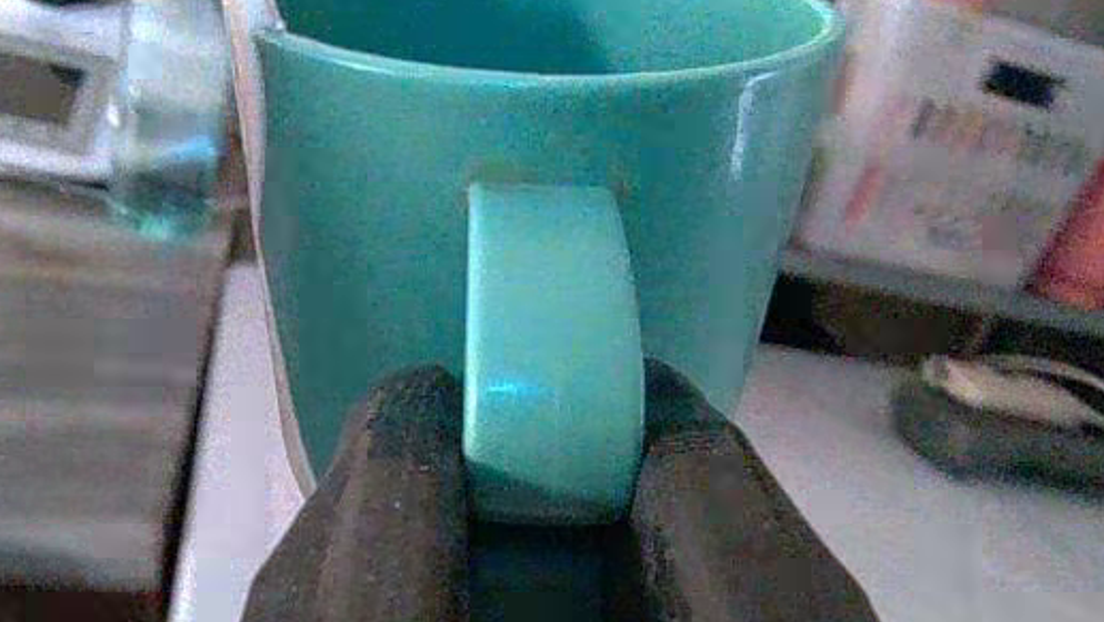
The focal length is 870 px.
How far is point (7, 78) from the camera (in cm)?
62.8
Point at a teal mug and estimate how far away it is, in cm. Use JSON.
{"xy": [528, 159], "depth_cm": 9.3}
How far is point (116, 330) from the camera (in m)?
0.45
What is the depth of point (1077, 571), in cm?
45.0
